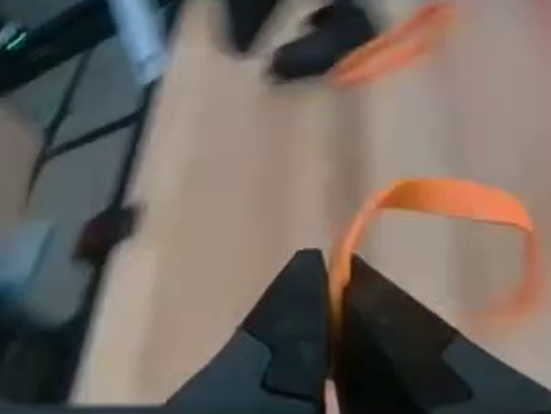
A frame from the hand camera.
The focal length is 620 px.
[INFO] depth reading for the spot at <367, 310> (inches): 3.2
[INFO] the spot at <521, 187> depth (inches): 10.6
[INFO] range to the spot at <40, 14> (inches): 26.4
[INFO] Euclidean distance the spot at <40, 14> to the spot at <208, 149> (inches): 14.8
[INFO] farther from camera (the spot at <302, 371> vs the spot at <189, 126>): spot at <189, 126>
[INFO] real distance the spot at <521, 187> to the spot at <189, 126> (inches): 9.8
